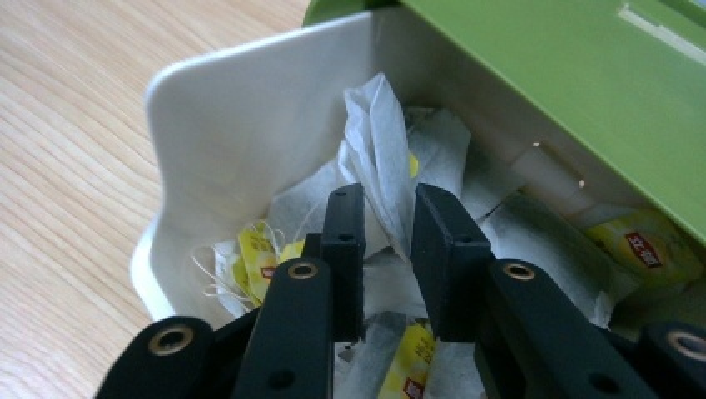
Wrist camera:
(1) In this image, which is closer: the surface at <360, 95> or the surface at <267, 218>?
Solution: the surface at <360, 95>
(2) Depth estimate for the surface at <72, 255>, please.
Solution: around 164 millimeters
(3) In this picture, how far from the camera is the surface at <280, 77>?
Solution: around 102 millimeters
